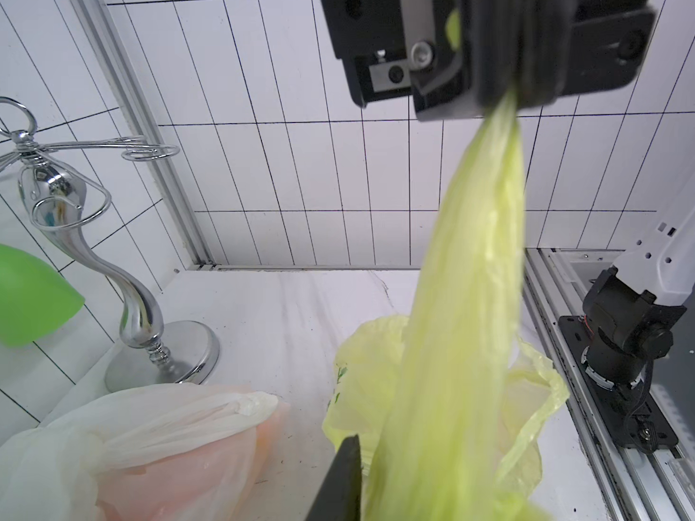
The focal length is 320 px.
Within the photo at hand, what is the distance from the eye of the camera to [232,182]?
2.213ft

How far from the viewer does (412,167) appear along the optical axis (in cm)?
58.6

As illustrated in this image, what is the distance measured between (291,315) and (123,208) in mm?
343

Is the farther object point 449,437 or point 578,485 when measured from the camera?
point 578,485

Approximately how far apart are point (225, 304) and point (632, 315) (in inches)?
24.12

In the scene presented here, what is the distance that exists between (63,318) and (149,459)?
22.4 centimetres

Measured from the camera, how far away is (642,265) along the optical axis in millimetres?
304

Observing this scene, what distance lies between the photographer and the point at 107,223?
58.7 cm

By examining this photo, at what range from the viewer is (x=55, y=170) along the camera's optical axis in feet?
1.20

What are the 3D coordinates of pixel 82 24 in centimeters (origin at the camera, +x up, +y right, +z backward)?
(32.8, -38.9, -54.1)

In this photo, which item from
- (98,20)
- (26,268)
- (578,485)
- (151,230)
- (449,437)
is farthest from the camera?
(151,230)

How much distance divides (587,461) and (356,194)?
52.2cm

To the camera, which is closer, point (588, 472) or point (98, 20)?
point (588, 472)

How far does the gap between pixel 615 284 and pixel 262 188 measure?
60.4 cm

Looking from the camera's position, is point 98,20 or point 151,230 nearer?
point 98,20

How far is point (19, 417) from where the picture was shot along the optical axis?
1.528 ft

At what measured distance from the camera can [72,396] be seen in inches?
19.70

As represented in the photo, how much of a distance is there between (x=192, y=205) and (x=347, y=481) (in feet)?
2.42

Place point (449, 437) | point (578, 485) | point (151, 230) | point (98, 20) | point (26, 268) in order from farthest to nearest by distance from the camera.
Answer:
1. point (151, 230)
2. point (98, 20)
3. point (26, 268)
4. point (578, 485)
5. point (449, 437)

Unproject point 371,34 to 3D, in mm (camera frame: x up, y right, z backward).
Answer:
(70, 9, -107)

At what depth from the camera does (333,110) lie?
22.16 inches

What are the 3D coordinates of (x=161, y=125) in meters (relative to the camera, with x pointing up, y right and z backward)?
(0.231, -0.333, -0.638)

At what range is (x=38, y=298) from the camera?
0.41m
